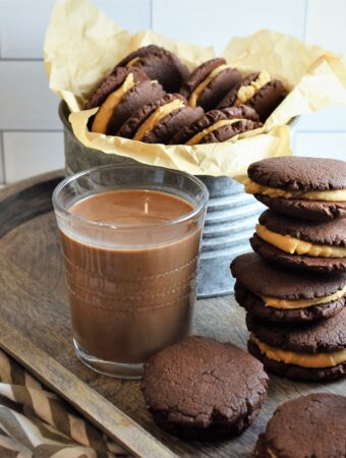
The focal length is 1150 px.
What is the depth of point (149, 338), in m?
0.601
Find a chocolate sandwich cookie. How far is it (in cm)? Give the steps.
Location: (204, 388)
Edge pixels: (141, 385), (266, 391)
Span in the image = √((266 − 141)² + (391 − 385)²) = 125 px
Physical span ≈ 6.0 cm
Distance = focal length × physical span ÷ span in the image = 1150 × 6.0 ÷ 125 = 55.2 cm
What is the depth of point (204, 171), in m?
0.630
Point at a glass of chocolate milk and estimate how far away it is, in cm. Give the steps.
Location: (130, 262)
Edge pixels: (122, 376), (134, 164)
Span in the image = √((134 − 122)² + (376 − 164)²) = 212 px
Physical span ≈ 11.0 cm
Distance = focal length × physical span ÷ span in the image = 1150 × 11.0 ÷ 212 = 59.7 cm
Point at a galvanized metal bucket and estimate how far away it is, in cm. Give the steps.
Location: (218, 220)
Edge pixels: (59, 114), (246, 250)
Span in the image = √((246 − 59)² + (250 − 114)²) = 231 px
Physical span ≈ 13.3 cm
Distance = focal length × physical span ÷ span in the image = 1150 × 13.3 ÷ 231 = 66.2 cm
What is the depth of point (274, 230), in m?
0.582
